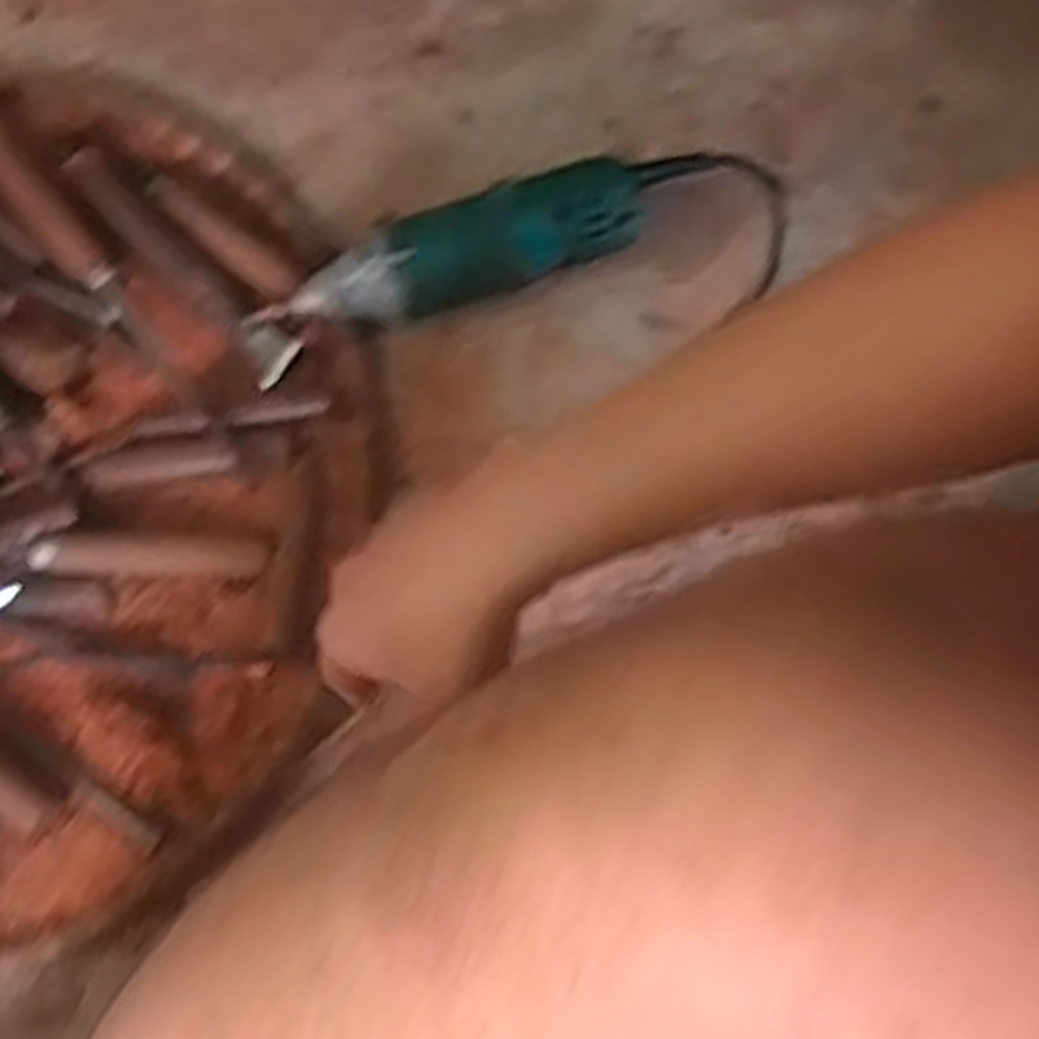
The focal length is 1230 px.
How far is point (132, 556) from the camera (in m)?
0.639
